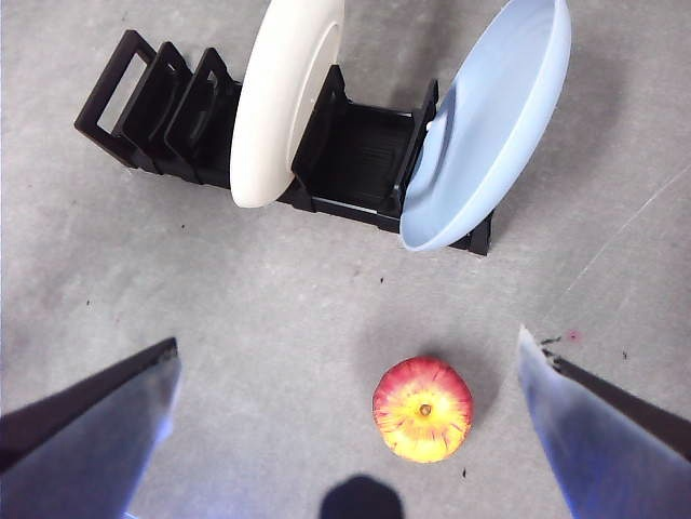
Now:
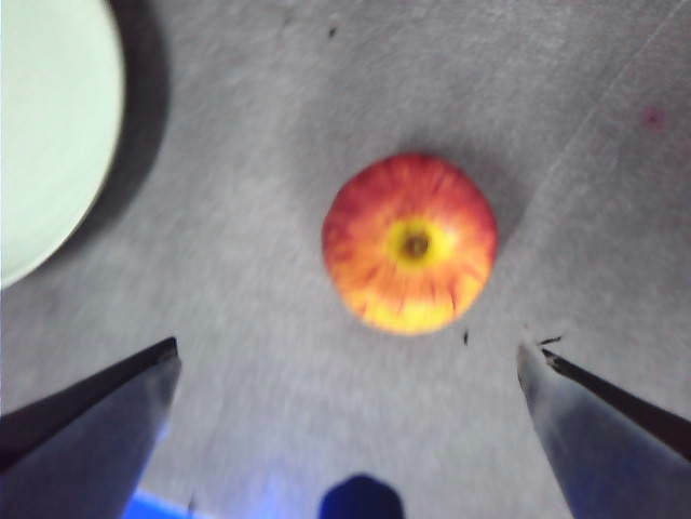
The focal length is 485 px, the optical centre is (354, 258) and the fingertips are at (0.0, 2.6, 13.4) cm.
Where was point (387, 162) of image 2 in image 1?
[408, 361]
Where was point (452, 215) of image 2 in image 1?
[444, 393]
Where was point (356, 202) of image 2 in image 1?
[392, 383]
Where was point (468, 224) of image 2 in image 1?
[453, 398]
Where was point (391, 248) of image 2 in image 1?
[410, 409]
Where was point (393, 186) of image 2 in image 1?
[411, 375]
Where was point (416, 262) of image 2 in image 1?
[424, 419]
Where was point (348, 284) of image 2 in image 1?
[386, 430]
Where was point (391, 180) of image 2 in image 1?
[410, 372]
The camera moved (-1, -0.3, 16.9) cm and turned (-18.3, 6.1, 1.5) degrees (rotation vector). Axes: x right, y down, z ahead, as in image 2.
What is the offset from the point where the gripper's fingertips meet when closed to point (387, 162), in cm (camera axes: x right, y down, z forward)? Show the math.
Same point in image 1: (408, 361)
Lens distortion: small
Corrected for the turn = (408, 361) rotated by (18.3, -6.1, -1.5) degrees = (356, 203)
Shift in y = 203 − 162 = 41 px
Pixels from centre = 203 − 258 = -55 px
Depth = (focal length × move down − pixels from centre × move ahead) / shift = (485 × (-0.3) − (-55) × 16.9) / 41 = (-145.5 − (-929.5)) / 41 = 784 / 41 = 19.1 cm
Right of the camera = (x − centre x) × depth / focal length = (387 − 354) × 19.1 / 485 = 1.3 cm
Down from the camera = (y − centre y) × depth / focal length = (162 − 258) × 19.1 / 485 = -3.8 cm
From the fingertips = (right, down, depth) − fingertips = (1.3, -3.8, 19.1) − (0.0, 2.6, 13.4) = (1.3, -6.4, 5.7) cm
Would the fingertips close on that exact spot? no
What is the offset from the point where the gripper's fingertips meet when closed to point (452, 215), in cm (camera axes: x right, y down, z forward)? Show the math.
Same point in image 1: (444, 393)
Lens distortion: small
Corrected for the turn = (444, 393) rotated by (18.3, -6.1, -1.5) degrees = (390, 232)
Shift in x = 390 − 452 = -62 px
Pixels from centre = 390 − 354 = 36 px
Depth = (focal length × move right − pixels from centre × move ahead) / shift = (485 × (-1) − 36 × 16.9) / (-62) = (-485 − 608.4) / (-62) = -1093.4 / (-62) = 17.6 cm
Right of the camera = (x − centre x) × depth / focal length = (452 − 354) × 17.6 / 485 = 3.6 cm
Down from the camera = (y − centre y) × depth / focal length = (215 − 258) × 17.6 / 485 = -1.6 cm
From the fingertips = (right, down, depth) − fingertips = (3.6, -1.6, 17.6) − (0.0, 2.6, 13.4) = (3.6, -4.2, 4.2) cm
Would the fingertips close on that exact spot? no
